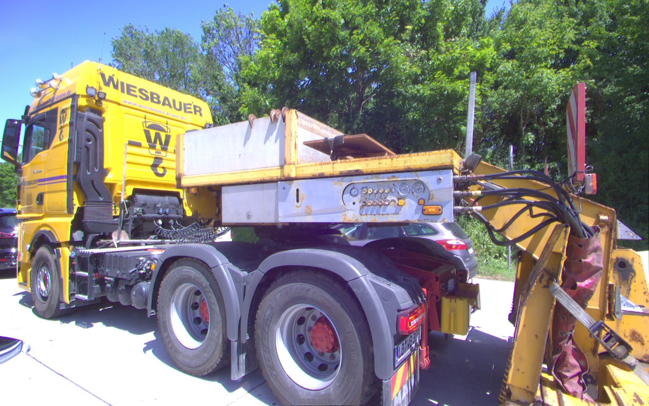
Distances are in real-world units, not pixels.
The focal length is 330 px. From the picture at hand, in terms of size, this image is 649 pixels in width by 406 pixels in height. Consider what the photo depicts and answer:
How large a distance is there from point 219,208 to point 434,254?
2.39 metres

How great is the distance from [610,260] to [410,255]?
195 centimetres

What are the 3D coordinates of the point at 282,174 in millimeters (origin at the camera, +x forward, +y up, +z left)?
(2455, 246, 318)

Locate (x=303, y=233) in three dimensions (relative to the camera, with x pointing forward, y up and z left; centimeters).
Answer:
(323, -22, 21)

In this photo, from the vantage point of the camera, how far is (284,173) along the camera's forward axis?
2479 millimetres

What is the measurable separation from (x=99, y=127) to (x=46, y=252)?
188cm

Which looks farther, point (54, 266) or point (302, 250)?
point (54, 266)

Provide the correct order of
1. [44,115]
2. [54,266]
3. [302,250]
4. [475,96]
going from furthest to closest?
[44,115]
[54,266]
[302,250]
[475,96]

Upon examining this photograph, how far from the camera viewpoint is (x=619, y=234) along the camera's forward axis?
1.92m

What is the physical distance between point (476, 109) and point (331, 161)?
1.07 meters

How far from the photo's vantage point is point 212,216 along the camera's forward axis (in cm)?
337

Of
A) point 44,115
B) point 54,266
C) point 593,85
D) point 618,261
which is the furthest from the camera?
point 44,115

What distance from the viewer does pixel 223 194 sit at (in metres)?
3.09

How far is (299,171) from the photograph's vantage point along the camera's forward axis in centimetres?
234

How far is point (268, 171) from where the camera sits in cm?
252

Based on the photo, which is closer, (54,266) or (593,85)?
(593,85)

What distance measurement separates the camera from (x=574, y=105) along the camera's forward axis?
1833mm

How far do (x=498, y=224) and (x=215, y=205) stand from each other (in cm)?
244

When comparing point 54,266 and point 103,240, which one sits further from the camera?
point 103,240

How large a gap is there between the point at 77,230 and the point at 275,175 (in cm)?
402

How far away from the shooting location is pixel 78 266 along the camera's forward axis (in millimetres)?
4400

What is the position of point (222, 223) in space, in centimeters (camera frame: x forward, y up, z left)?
(353, -15, 109)

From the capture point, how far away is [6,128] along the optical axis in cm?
514
